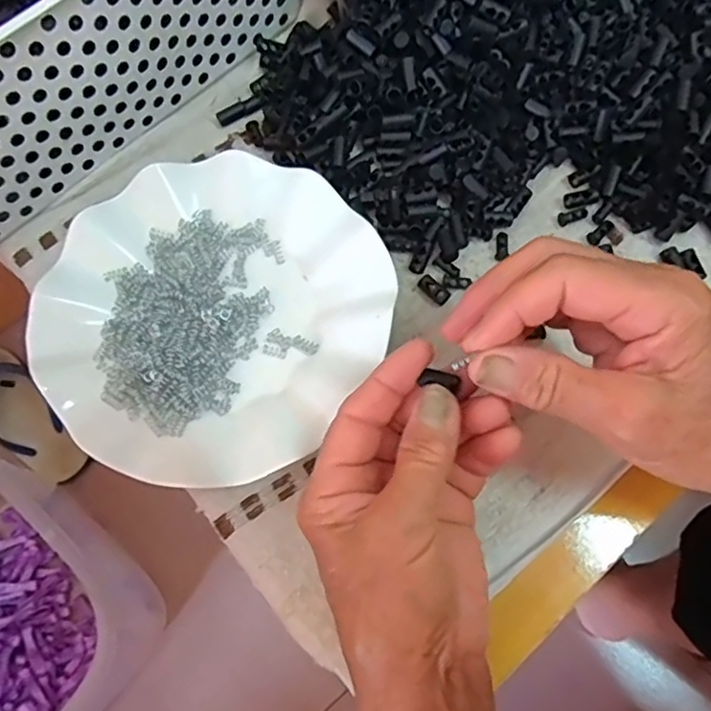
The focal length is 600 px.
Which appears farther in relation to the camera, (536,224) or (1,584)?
(1,584)

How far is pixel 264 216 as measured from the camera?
1.133ft

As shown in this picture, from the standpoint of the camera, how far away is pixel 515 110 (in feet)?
1.166

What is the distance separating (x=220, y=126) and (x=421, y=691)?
12.97 inches

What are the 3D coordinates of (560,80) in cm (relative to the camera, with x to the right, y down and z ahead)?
(12.0, -16.1, 35.0)

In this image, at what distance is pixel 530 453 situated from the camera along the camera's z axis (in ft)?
0.995

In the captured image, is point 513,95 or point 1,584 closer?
point 513,95

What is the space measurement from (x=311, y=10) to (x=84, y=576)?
49.1 cm

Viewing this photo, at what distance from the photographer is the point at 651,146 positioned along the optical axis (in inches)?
12.90

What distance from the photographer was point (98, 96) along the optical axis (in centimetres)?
32.7

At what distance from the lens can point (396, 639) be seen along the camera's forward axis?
21.6 centimetres

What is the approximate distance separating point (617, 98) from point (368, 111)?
142mm

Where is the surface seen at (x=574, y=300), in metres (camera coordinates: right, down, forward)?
(0.082, -0.021, 0.223)

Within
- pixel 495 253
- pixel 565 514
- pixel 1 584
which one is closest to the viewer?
pixel 565 514

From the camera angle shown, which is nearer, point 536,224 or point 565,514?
point 565,514

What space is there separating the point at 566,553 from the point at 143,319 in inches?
21.06

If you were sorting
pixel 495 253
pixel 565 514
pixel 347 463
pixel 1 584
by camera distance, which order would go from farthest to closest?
pixel 1 584
pixel 495 253
pixel 565 514
pixel 347 463

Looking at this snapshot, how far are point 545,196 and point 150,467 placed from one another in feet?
0.878

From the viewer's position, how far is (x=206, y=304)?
1.084 ft

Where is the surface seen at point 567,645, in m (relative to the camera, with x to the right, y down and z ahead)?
(0.254, 0.347, 0.717)

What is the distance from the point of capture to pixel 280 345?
326 mm

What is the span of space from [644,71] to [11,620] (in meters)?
0.831

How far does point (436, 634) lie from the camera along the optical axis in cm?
22.0
